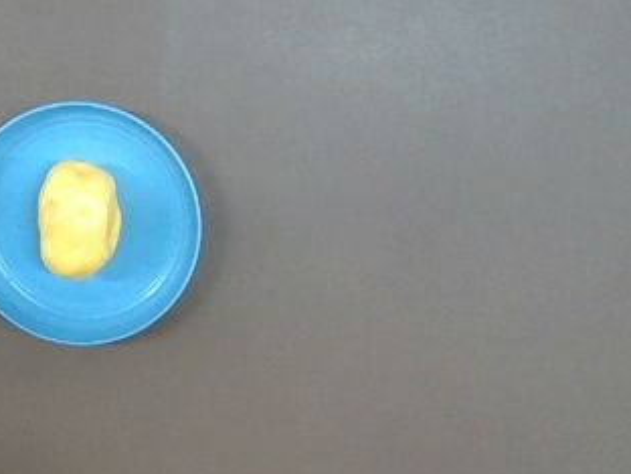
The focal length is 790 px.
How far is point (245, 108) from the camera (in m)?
0.63
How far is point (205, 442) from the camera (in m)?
0.68
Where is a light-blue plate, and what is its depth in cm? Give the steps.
Location: (104, 306)
Edges: (79, 102), (79, 343)
Size in the image = 343 − 102 = 241 px
Actual size ≈ 19.6 cm
Depth = focal length × actual size ÷ size in the image = 790 × 19.6 ÷ 241 = 64.2 cm
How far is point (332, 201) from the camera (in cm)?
64.1
